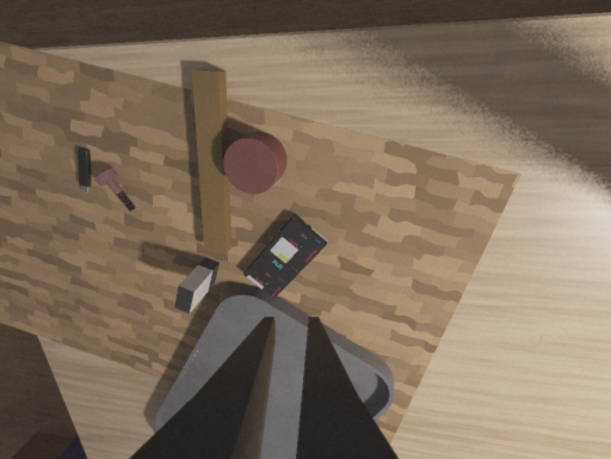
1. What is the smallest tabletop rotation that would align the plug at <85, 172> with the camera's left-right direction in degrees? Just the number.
76
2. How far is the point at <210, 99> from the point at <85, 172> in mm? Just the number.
155
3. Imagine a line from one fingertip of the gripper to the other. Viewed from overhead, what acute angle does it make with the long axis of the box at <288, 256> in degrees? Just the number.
50
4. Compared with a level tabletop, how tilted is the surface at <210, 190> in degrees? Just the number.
0
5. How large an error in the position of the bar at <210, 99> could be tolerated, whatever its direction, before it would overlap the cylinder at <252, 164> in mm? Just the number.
7
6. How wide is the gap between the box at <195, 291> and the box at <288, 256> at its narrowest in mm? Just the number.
28
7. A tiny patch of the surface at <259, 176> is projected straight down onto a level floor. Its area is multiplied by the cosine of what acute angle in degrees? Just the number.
0
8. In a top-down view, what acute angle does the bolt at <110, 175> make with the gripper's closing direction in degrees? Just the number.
57
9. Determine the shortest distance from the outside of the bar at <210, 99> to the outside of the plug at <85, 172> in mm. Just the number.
115
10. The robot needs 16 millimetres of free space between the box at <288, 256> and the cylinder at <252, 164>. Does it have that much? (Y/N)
Y
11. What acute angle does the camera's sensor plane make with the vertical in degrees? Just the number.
63
